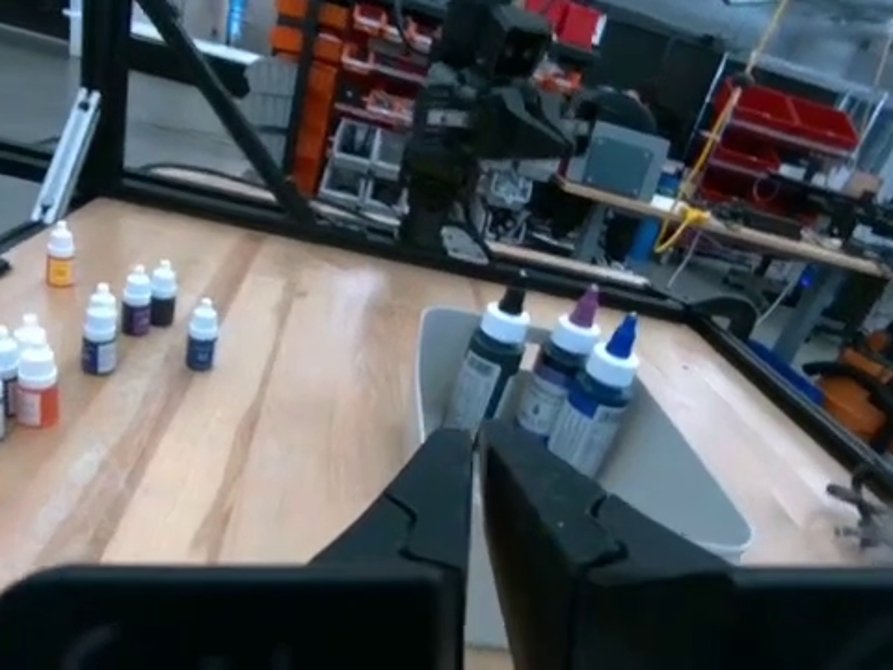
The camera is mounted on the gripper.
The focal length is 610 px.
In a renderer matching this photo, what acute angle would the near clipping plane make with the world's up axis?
25°.

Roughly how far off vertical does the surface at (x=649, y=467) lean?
0°.

